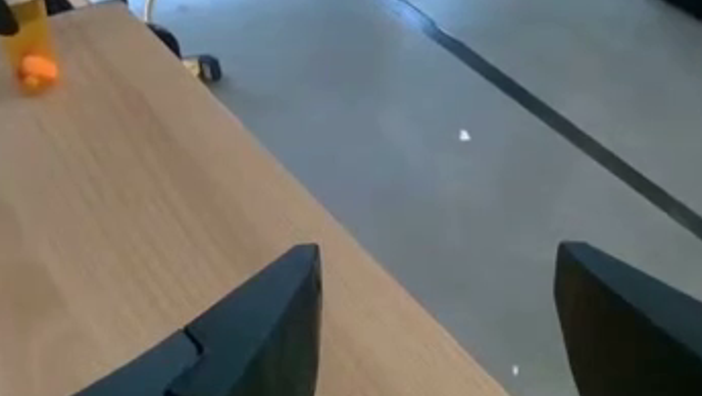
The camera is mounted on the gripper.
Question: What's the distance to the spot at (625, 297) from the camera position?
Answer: 8.2 cm.

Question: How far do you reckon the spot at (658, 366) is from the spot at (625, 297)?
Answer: 1.1 cm.

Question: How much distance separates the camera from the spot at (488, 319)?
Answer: 146.9 cm.

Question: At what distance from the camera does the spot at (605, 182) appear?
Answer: 177.8 cm.

